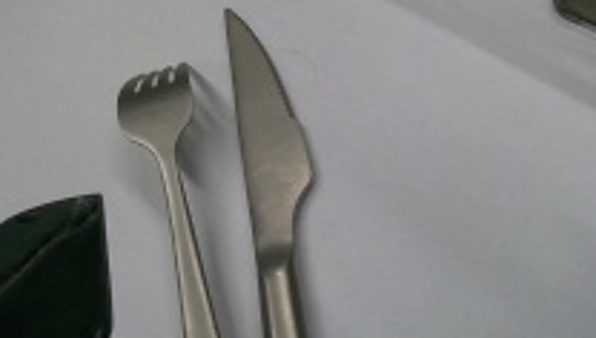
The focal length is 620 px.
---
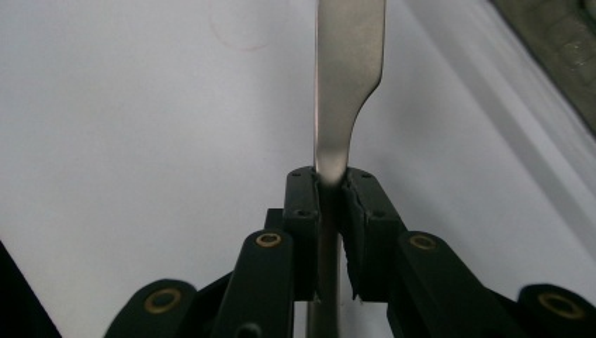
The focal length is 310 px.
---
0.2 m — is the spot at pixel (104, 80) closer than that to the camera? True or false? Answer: True.
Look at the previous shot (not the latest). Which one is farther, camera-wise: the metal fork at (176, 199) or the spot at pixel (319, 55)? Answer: I think the spot at pixel (319, 55).
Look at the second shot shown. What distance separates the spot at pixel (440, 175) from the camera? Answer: Roughly 0.137 m from the viewpoint.
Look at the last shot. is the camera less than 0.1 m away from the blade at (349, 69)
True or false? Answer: True.
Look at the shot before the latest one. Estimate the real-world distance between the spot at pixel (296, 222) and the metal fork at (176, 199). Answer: Best guess: 0.037 m.
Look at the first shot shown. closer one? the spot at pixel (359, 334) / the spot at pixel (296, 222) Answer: The spot at pixel (359, 334) is in front.
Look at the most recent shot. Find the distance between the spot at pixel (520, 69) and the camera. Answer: That's 0.136 m.
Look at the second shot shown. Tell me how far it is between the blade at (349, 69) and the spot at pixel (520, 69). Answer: ~0.102 m
